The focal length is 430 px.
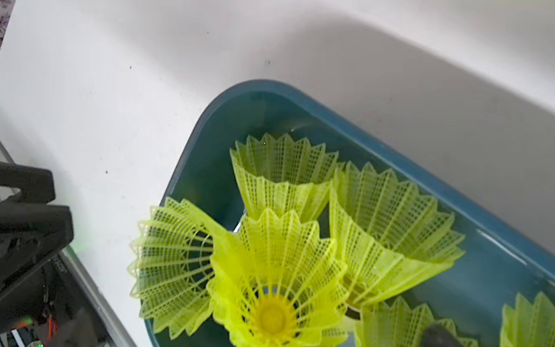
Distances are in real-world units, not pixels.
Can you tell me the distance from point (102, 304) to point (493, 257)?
308 mm

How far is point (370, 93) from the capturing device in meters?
0.25

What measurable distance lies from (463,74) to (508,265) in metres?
0.09

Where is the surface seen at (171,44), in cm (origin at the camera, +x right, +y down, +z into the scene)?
(-8.6, -9.7, 32.7)

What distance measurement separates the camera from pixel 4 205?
0.524 feet

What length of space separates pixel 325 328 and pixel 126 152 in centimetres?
22.5

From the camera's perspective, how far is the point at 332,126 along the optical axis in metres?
0.19

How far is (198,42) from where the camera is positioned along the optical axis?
0.31m

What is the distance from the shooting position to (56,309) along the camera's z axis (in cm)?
40.1

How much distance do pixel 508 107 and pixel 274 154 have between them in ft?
0.40

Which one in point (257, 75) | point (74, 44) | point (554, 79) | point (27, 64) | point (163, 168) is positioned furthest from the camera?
point (27, 64)

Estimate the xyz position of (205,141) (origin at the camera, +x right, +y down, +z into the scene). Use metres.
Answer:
(-0.042, -0.018, 0.239)

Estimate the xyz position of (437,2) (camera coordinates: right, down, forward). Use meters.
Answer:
(0.084, -0.086, 0.225)

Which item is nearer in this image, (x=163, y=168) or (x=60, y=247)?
(x=60, y=247)

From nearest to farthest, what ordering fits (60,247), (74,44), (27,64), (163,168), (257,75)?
(60,247)
(257,75)
(163,168)
(74,44)
(27,64)

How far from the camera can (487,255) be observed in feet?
0.72

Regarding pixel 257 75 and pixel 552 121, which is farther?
pixel 257 75

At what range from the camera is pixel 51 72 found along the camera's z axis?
16.51 inches

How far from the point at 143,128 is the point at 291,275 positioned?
188 mm

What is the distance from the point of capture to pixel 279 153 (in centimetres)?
25.5

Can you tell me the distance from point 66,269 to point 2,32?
34.0cm

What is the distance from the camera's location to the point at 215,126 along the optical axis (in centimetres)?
23.5

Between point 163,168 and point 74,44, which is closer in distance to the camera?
point 163,168
